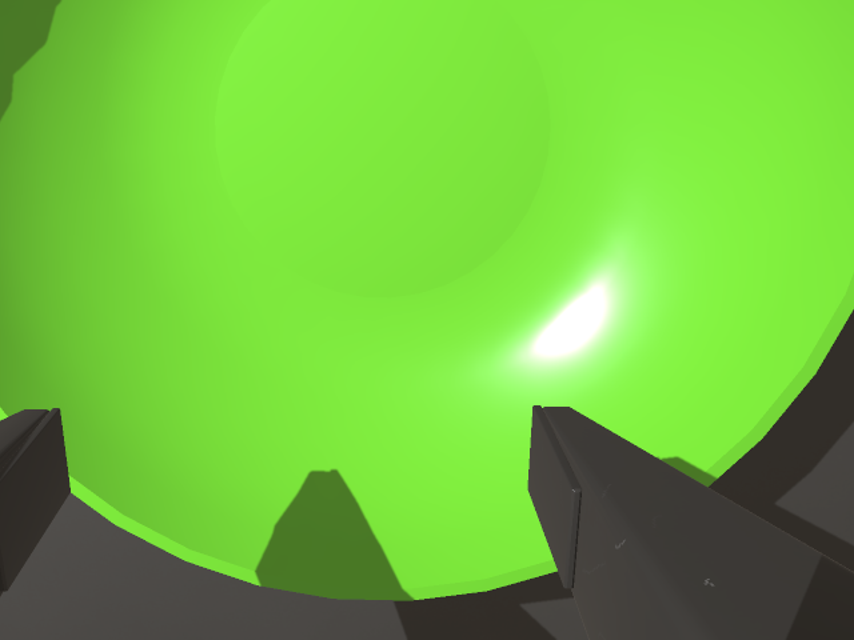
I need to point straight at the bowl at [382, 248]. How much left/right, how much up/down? right 1.5 cm; up 1.2 cm
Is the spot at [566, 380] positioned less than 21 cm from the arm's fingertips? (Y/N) Y
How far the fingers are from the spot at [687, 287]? 10.5 cm
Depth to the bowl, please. 20.3 cm
